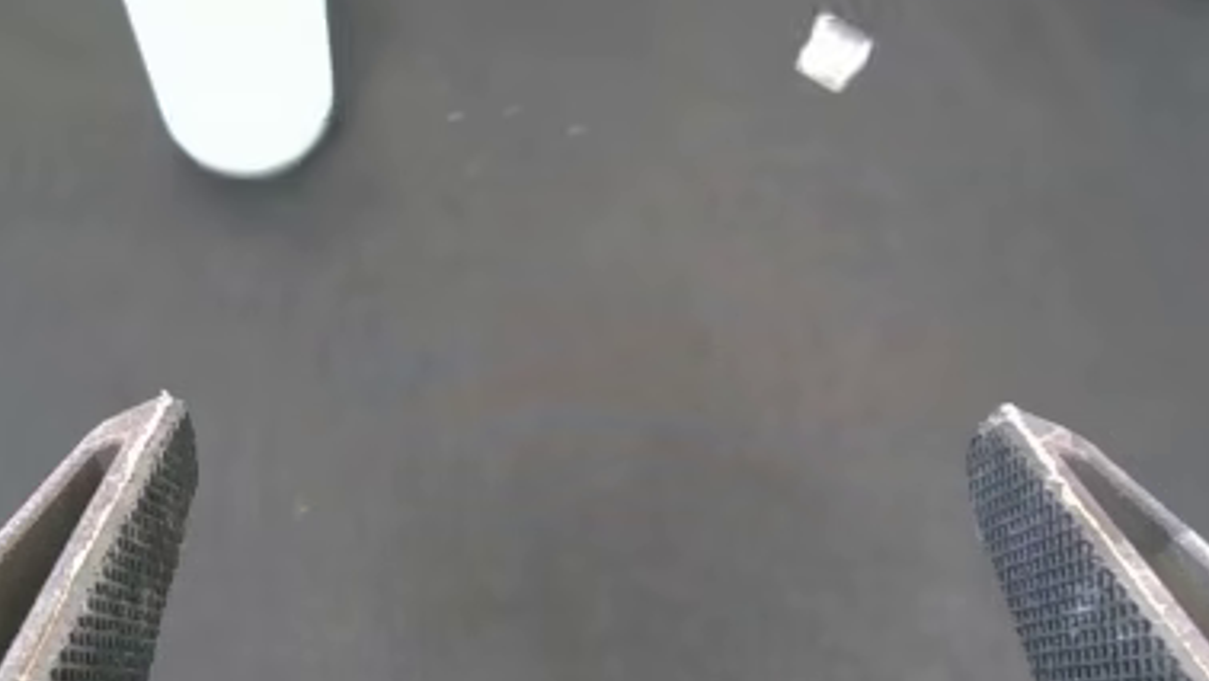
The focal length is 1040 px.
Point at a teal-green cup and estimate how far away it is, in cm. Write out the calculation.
Pixel: (225, 39)
Opposite edges: (140, 51), (328, 34)
Size in the image = √((328 − 140)² + (51 − 34)²) = 189 px
Physical size ≈ 6.4 cm
Depth = focal length × physical size / size in the image = 1040 × 6.4 / 189 = 35.2 cm
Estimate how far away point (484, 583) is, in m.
0.324
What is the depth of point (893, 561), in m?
0.333
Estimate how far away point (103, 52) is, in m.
0.427
